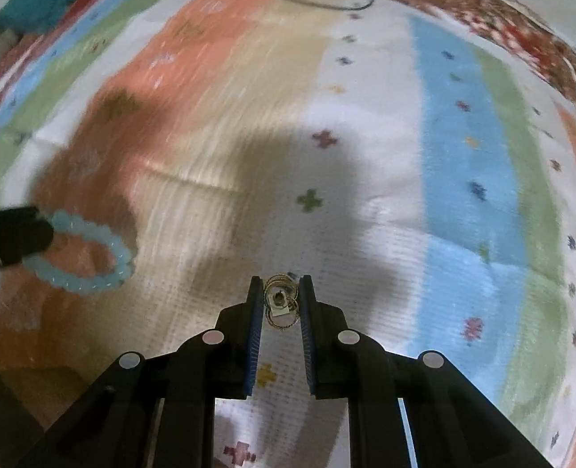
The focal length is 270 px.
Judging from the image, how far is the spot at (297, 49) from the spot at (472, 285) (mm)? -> I'd say 272 millimeters.
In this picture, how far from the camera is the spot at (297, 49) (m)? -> That's 0.238 meters.
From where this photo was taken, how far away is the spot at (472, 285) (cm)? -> The spot at (472, 285) sits about 16.5 centimeters away.
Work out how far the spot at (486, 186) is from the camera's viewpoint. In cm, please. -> I'd say 19.7 centimeters.
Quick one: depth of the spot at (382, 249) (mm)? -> I'd say 169 millimeters.
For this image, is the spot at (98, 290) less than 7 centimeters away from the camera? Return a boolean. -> False
